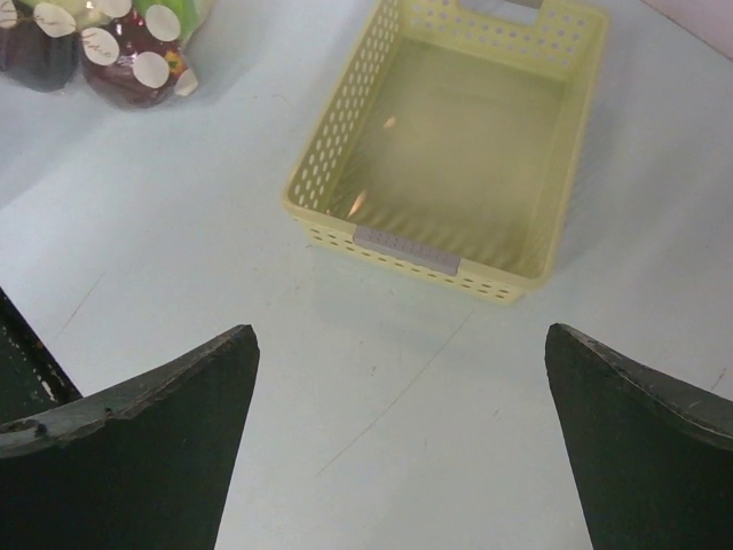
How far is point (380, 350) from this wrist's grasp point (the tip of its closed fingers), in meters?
0.271

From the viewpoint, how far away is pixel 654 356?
1.318 ft

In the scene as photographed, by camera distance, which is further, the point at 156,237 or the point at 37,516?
the point at 156,237

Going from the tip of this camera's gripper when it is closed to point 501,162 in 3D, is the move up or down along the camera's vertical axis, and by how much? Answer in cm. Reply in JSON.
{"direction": "up", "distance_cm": 12.9}

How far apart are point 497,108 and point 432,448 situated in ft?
1.115

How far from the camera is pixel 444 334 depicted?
0.418m

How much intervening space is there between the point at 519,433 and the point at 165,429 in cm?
34.8

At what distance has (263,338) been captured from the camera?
42.5cm

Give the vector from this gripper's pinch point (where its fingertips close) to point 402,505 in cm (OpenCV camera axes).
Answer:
(1.7, 15.8, 22.2)

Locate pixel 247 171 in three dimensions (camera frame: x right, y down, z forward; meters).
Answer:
(-0.114, -0.100, 0.486)

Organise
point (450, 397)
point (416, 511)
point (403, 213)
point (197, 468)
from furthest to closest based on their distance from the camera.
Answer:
point (403, 213), point (450, 397), point (416, 511), point (197, 468)

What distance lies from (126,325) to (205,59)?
0.295 m

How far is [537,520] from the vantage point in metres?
0.363

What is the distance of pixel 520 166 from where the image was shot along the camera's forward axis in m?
0.474

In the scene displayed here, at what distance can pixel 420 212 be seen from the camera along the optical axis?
461 millimetres

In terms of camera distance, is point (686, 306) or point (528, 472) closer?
point (528, 472)

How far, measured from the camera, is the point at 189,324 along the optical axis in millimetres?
433

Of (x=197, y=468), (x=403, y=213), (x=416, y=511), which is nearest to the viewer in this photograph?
(x=197, y=468)

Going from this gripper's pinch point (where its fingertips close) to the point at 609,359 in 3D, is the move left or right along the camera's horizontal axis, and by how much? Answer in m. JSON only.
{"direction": "right", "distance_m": 0.044}

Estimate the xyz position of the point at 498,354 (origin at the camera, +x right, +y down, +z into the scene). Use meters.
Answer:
(0.112, 0.067, 0.410)

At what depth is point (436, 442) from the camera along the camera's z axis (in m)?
0.387

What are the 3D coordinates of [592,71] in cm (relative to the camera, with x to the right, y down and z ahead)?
(19.6, -17.6, 41.1)

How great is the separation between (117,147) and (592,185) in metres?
0.468

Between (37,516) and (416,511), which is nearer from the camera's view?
(37,516)

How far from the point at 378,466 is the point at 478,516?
0.275 feet

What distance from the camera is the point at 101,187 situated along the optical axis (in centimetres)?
48.6

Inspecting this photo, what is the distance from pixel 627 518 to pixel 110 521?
0.092 m
